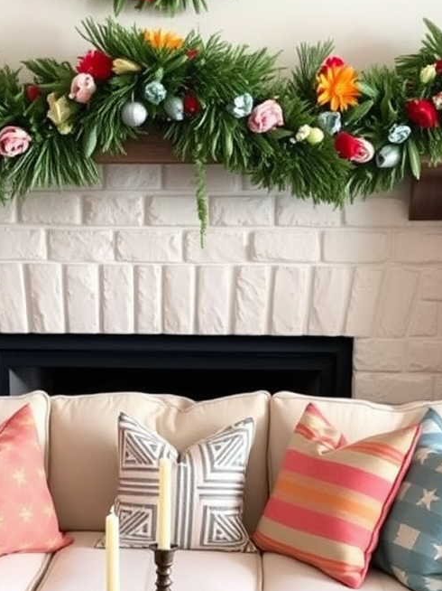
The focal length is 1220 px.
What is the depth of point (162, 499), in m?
2.020
